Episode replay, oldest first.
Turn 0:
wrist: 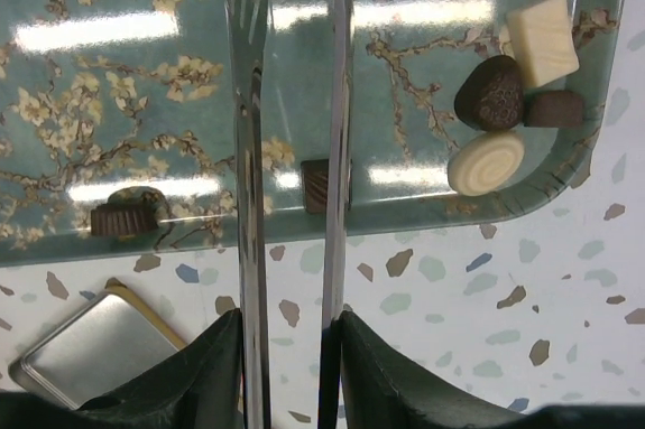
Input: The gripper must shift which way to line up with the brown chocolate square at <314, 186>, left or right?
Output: right
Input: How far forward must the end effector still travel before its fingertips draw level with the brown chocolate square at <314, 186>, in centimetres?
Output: around 9.3 cm
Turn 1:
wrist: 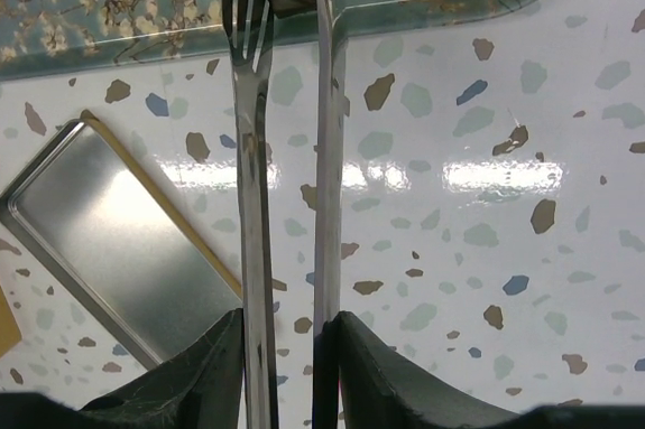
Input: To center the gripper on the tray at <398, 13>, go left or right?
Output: right
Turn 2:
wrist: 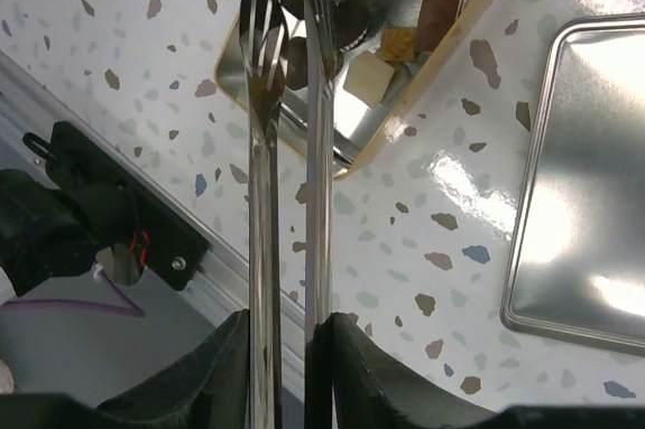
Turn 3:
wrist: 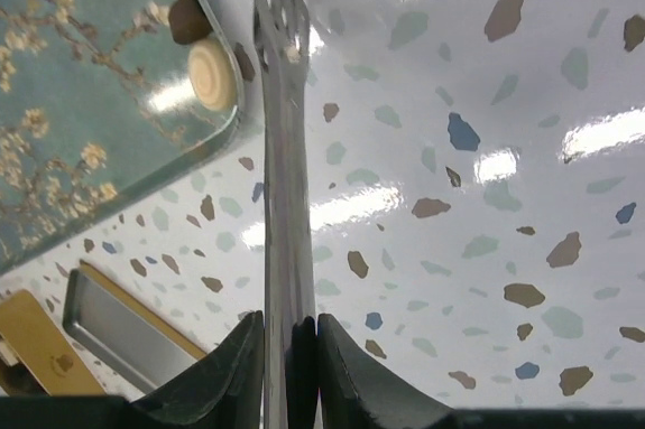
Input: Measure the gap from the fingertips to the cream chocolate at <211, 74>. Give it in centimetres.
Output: around 15.8 cm
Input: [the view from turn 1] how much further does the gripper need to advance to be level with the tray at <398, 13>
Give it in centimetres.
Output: around 13.6 cm
